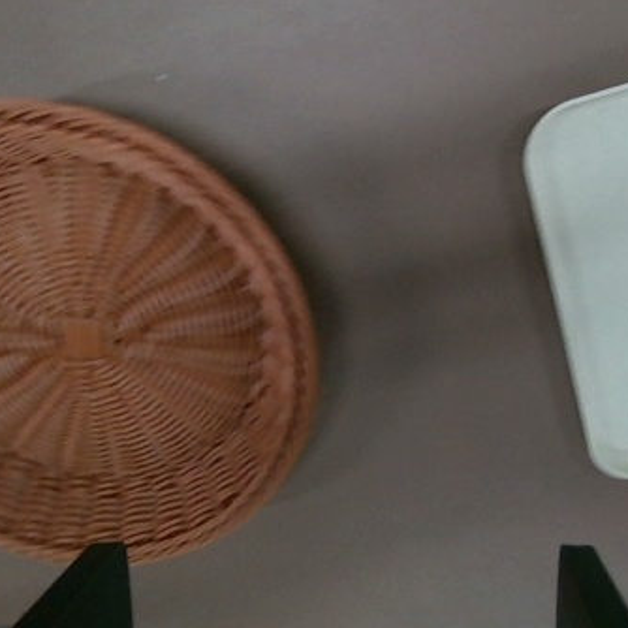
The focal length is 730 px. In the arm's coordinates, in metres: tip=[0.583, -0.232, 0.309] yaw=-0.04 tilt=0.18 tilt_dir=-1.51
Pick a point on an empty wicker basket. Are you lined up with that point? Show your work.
Empty wicker basket: pixel (61, 331)
Where the gripper would land: (371, 238)
Gap right in the picture ≈ -0.197 m
Gap up in the picture ≈ -0.055 m
Picture right, in the arm's axes = (cos(yaw), sin(yaw)) = (cos(-0.04), sin(-0.04)) = (0.999, -0.040)
Picture up, in the arm's axes = (-sin(yaw), cos(yaw)) = (0.040, 0.999)
Move = gap right × picture right + gap up × picture up = -0.197 × (0.999, -0.040) + (-0.055) × (0.040, 0.999) = (-0.199, -0.047) m
Target = tip + move = (0.583, -0.232) + (-0.199, -0.047) = (0.384, -0.279) m
Distance to move = √((-0.199)² + (-0.047)²) = 0.204 m
Lined up (within 0.02 m)? 0.204 ≥ 0.02, so no
